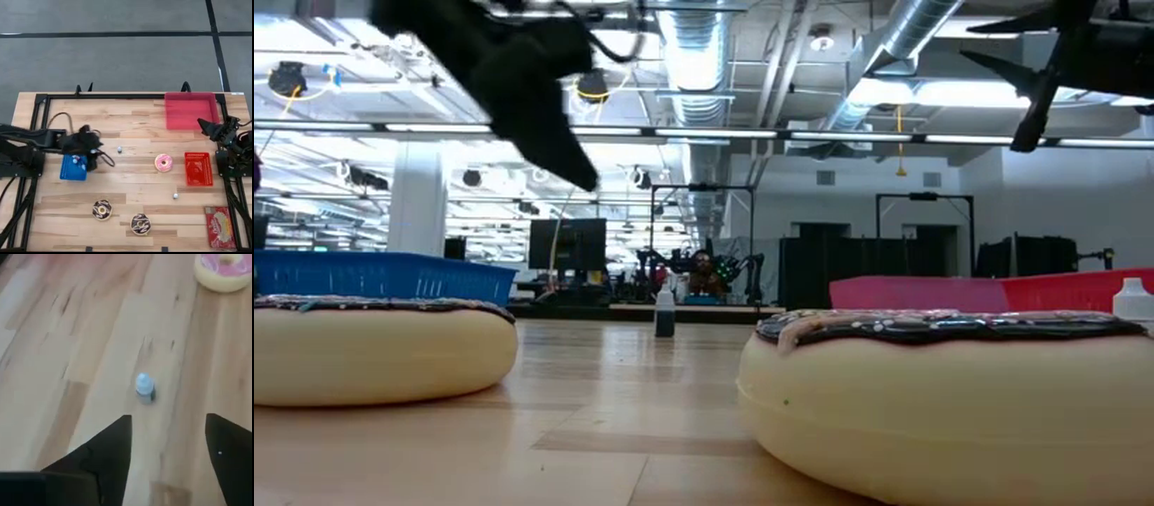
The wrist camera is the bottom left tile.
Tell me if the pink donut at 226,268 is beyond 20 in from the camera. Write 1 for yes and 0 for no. 0
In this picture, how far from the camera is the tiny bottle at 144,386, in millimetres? around 237 mm
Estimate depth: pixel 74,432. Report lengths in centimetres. around 26.1 cm
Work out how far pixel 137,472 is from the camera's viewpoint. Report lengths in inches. around 9.1 in
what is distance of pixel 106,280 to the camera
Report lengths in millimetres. around 361 mm
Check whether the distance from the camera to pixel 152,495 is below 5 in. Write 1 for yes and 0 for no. 0
